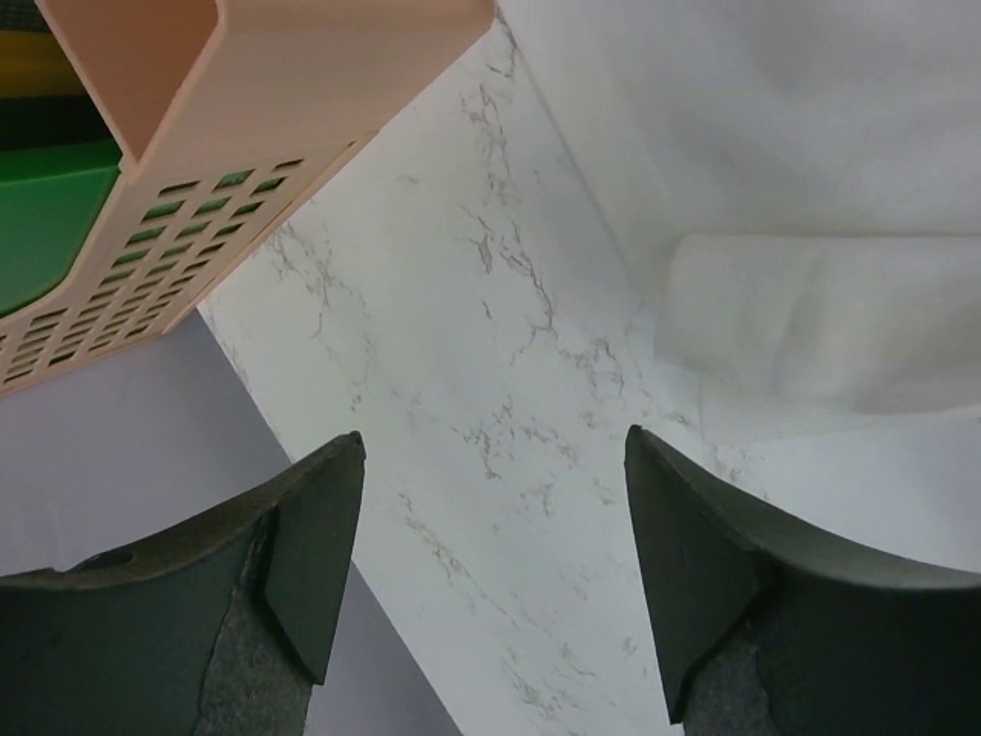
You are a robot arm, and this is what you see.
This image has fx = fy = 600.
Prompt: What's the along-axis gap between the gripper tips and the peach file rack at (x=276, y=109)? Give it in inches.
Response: 3.1in

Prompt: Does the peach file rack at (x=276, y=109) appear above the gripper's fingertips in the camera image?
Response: Yes

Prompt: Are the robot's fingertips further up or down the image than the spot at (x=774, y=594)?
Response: Up

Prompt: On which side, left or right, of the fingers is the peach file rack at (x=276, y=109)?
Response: Left

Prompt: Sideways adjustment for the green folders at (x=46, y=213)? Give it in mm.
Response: Left: 125mm

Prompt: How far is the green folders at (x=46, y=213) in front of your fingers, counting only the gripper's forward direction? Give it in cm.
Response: 5.9cm

